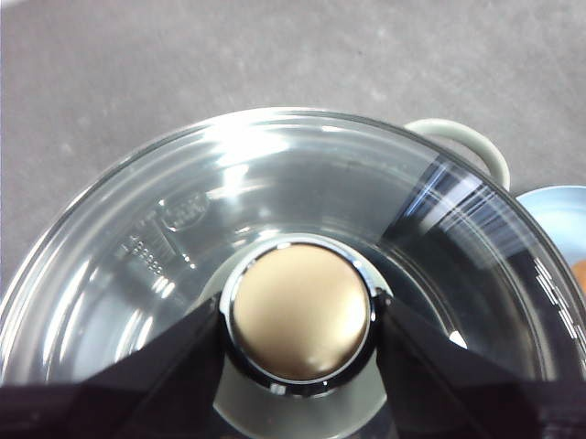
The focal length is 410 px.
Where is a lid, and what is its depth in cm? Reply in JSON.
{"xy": [156, 238], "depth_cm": 20.8}
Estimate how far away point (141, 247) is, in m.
0.204
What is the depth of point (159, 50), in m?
0.433
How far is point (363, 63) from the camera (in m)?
0.426
